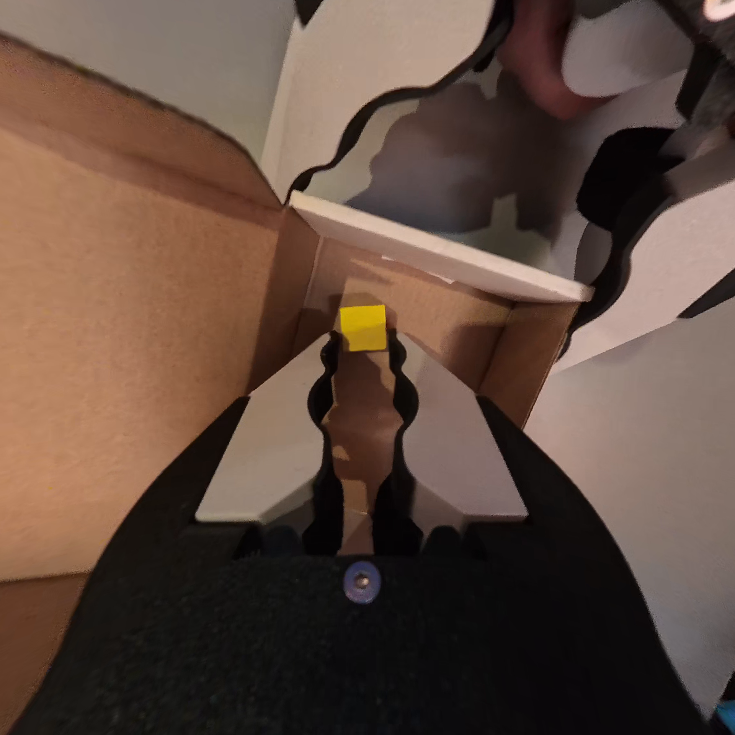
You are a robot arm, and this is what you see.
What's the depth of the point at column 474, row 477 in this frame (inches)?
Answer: It's about 2.8 inches away.
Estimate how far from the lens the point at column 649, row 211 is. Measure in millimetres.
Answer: I'd say 75 millimetres.
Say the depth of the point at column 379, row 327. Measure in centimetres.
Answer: About 13.7 centimetres.
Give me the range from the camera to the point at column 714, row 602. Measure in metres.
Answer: It's about 0.195 metres away.
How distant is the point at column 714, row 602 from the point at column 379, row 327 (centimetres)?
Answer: I get 27.8 centimetres.
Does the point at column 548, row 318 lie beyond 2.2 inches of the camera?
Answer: yes
